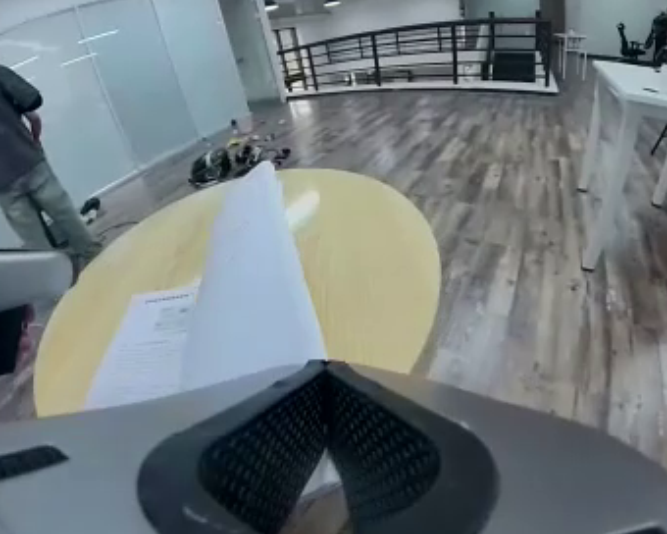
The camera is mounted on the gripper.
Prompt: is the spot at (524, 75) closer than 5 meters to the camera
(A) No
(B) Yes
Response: (B) Yes

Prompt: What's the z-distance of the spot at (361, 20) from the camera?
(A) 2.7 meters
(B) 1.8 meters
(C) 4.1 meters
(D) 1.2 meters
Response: (C) 4.1 meters

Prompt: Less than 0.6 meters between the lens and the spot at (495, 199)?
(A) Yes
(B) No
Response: (B) No

